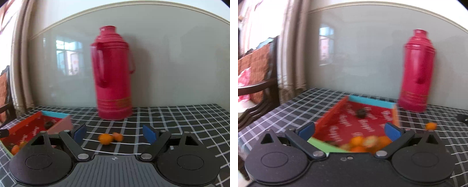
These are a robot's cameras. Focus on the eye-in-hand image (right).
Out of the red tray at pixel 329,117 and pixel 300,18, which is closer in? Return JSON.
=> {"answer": "red tray at pixel 329,117"}
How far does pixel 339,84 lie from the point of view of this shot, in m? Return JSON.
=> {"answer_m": 0.63}
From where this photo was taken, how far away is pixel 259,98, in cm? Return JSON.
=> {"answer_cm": 59}
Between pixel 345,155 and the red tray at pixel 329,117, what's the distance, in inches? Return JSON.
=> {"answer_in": 8}
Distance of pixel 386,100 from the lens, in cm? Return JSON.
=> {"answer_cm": 50}
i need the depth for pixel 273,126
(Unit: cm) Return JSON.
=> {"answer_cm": 25}
